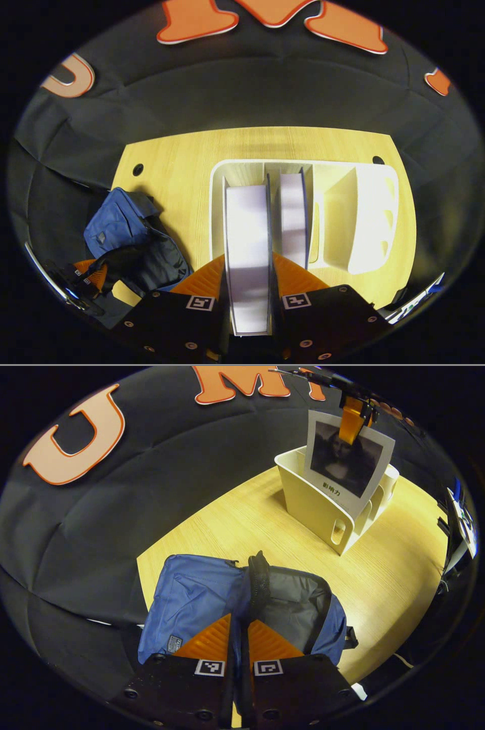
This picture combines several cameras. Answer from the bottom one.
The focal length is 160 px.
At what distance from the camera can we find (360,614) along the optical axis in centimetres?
27.8

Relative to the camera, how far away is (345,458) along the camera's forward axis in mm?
212

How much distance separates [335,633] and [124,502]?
67.3 centimetres

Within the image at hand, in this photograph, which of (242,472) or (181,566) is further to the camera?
(242,472)

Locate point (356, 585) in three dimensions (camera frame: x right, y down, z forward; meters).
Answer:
(0.284, 0.102, 0.318)

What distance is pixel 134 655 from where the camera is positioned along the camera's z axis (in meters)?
0.344

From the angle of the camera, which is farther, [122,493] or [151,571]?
[151,571]

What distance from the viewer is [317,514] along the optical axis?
350 mm

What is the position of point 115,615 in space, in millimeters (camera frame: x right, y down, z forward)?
(-519, 317, 460)

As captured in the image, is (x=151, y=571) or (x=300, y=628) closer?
(x=300, y=628)

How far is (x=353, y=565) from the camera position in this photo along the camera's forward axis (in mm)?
346

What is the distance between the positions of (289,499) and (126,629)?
0.810 meters

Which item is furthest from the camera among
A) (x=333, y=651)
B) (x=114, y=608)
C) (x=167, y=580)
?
(x=114, y=608)

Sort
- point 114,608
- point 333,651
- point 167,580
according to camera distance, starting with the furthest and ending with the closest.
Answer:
point 114,608 > point 167,580 > point 333,651

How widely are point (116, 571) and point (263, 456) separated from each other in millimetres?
804

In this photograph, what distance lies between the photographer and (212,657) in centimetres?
7.2

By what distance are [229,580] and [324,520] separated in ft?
0.874

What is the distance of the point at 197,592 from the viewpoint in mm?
317

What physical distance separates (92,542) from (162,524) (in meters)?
0.280

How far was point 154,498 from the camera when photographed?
445 millimetres

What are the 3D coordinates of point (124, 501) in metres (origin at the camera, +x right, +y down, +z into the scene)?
(-0.360, -0.167, 0.385)

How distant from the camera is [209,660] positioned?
0.228 ft

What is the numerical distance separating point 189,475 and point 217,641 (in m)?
0.527
